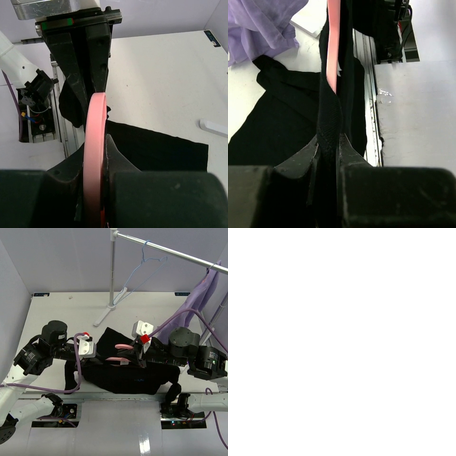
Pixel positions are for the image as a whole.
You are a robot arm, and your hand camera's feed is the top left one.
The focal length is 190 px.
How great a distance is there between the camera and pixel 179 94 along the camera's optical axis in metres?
0.690

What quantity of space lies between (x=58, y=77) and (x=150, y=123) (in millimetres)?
368

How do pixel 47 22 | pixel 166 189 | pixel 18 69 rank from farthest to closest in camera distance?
pixel 18 69 → pixel 47 22 → pixel 166 189

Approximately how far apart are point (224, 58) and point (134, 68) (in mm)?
415

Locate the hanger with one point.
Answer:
(95, 114)

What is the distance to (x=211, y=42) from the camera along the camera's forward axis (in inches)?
33.84

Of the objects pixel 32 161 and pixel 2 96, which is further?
pixel 2 96

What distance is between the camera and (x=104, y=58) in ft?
0.637

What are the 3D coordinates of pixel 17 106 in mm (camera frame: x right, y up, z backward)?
(-306, 25, -576)

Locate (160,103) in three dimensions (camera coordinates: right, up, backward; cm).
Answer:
(16.4, 3.6, -66.0)

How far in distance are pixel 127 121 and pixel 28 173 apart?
0.579 m

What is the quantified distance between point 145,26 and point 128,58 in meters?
0.203

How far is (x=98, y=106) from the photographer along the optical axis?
9.3cm

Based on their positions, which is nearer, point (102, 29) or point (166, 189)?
point (166, 189)

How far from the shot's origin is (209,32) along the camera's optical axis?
2.940 ft

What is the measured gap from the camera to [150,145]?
57.4 centimetres

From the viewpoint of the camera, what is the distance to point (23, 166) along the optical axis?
0.504 m

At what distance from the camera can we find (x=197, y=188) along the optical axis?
0.033m
